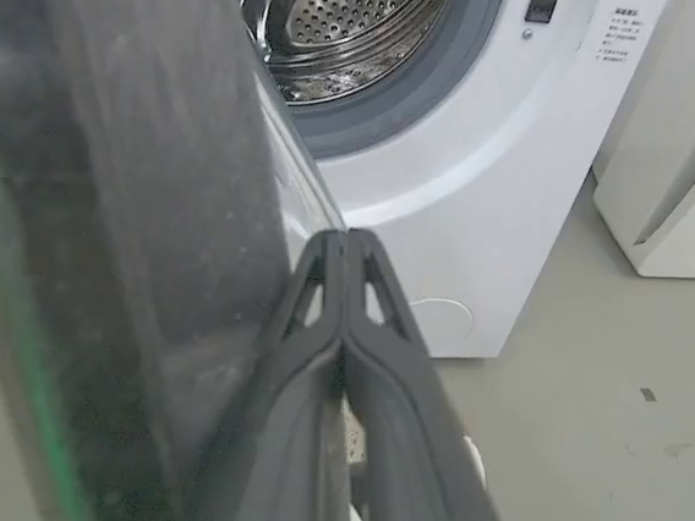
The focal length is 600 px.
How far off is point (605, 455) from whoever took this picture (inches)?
29.5 inches.

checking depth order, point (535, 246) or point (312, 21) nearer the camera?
Point (535, 246).

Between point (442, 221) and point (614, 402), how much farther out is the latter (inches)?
7.6 inches.

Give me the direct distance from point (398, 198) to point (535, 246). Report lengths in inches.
6.6 inches.

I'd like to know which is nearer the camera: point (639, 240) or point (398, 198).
Point (398, 198).

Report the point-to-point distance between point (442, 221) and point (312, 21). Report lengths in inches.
15.7 inches.

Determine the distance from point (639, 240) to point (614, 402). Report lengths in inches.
12.1 inches.

